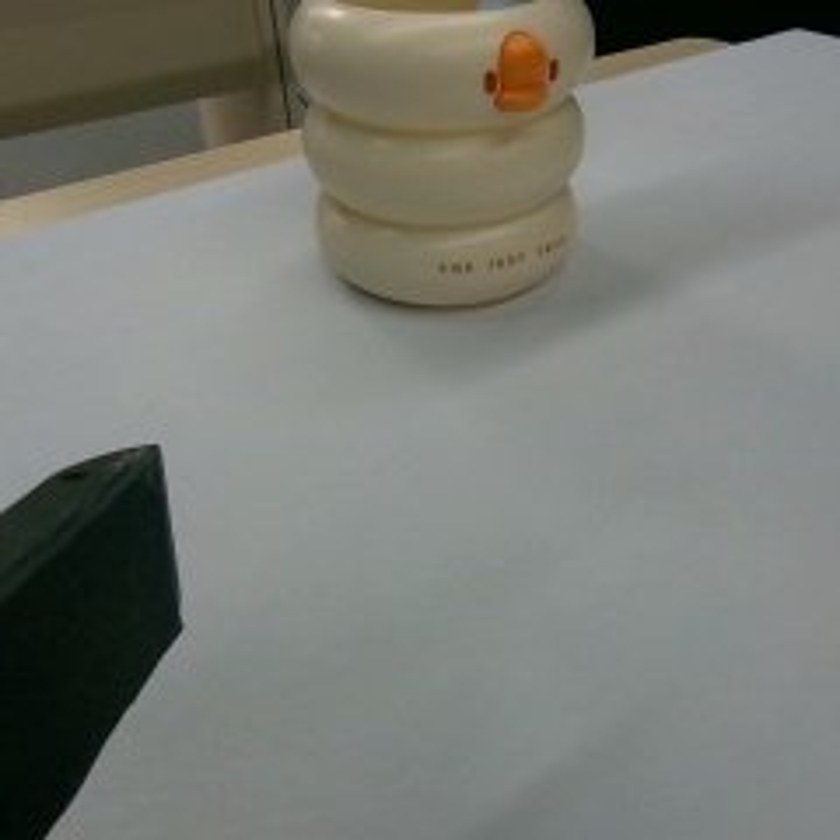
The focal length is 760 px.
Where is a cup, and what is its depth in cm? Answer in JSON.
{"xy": [446, 152], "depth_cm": 24.6}
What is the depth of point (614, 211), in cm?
35.0
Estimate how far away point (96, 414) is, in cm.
24.2
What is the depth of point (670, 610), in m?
0.18
